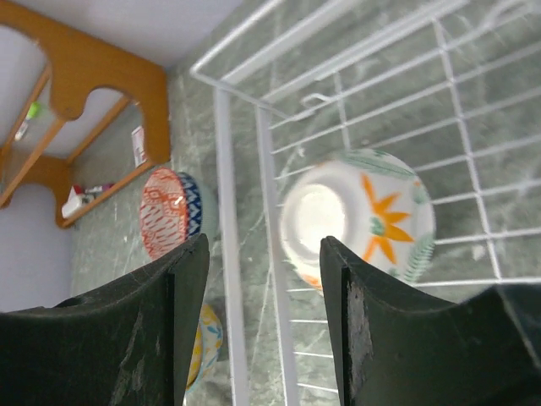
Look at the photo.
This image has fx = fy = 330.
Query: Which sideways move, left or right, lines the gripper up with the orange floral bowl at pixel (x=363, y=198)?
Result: Right
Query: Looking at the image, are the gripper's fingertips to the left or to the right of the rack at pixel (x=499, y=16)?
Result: Left
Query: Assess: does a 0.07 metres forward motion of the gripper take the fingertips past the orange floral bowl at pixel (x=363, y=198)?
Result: Yes
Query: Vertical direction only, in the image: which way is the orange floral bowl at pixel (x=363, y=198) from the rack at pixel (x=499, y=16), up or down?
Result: Down
